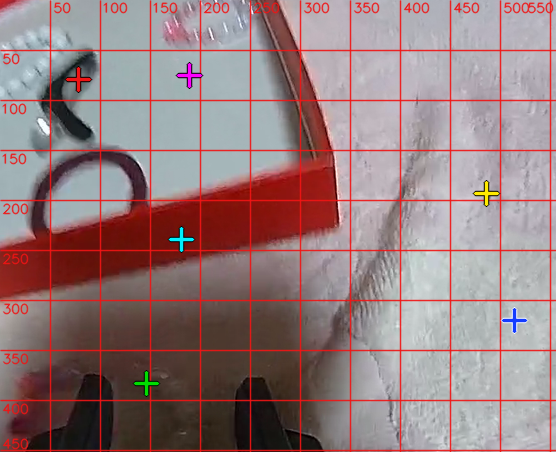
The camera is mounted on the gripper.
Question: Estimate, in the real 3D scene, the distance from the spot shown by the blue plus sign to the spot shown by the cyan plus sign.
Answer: It comes to 10.0 centimeters.

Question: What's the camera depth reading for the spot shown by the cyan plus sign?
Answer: Its depth is about 14.9 centimeters.

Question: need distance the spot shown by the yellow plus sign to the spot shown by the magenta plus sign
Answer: I'd say 13.2 centimeters.

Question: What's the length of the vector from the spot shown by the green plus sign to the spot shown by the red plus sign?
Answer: They're about 16.4 centimeters apart.

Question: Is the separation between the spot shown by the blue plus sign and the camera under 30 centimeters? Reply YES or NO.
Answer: YES

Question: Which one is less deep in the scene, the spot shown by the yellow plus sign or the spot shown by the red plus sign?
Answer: The spot shown by the yellow plus sign.

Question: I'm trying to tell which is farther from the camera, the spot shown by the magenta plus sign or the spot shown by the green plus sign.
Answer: It would be the spot shown by the magenta plus sign.

